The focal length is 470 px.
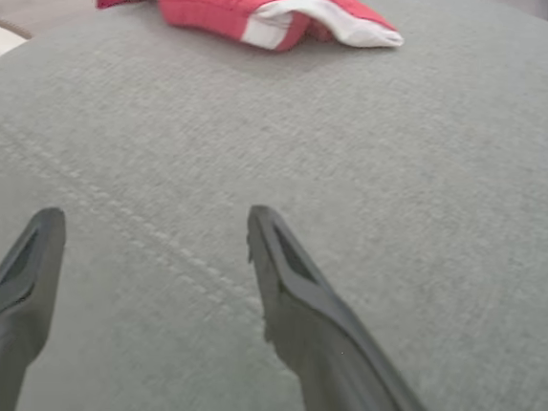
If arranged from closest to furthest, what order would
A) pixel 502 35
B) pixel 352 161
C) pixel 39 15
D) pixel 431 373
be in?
pixel 431 373 < pixel 352 161 < pixel 502 35 < pixel 39 15

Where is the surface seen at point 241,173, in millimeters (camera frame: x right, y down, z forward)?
(-15, -14, 212)

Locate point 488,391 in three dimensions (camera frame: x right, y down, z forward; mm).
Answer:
(70, 63, 181)

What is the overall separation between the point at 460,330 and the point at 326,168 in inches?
3.22

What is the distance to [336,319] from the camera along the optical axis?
80 millimetres

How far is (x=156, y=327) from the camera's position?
0.186m

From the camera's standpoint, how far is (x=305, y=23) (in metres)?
0.272

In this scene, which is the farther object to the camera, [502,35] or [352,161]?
[502,35]

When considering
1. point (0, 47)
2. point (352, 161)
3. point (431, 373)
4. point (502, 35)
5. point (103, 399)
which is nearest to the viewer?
point (431, 373)

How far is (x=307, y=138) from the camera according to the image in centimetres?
23.4

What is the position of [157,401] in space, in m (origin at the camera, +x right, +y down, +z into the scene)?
(-0.047, 0.080, 0.189)

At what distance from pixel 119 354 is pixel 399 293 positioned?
11.4 centimetres

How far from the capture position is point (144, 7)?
11.88 inches

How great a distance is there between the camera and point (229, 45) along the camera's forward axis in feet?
0.909

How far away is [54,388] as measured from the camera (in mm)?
218

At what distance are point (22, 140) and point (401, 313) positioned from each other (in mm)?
181

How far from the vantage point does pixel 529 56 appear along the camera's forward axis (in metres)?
0.359

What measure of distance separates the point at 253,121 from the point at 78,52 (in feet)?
0.365

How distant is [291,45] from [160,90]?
3.40 inches

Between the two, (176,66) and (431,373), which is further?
(176,66)

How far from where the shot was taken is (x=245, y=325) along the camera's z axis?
181 millimetres

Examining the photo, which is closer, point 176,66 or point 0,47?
point 176,66

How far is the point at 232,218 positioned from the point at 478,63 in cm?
21.5
